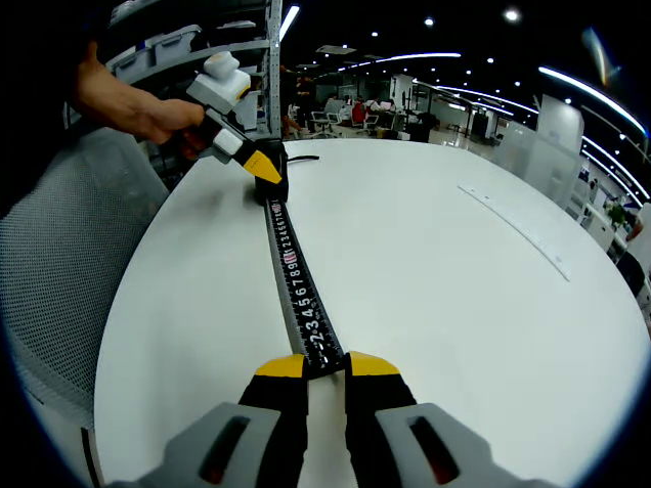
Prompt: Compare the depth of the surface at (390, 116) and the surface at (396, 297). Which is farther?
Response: surface at (390, 116)

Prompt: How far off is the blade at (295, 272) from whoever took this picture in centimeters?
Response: 17.1

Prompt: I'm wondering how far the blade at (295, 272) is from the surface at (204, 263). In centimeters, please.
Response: 10.3

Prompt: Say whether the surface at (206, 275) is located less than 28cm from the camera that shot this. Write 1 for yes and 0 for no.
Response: 1

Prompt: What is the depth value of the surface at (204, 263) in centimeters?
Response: 19.7

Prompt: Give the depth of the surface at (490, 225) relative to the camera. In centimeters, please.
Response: 27.0

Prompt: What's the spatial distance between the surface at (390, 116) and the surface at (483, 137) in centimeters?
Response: 288.3

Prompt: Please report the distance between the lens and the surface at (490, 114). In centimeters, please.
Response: 384.9

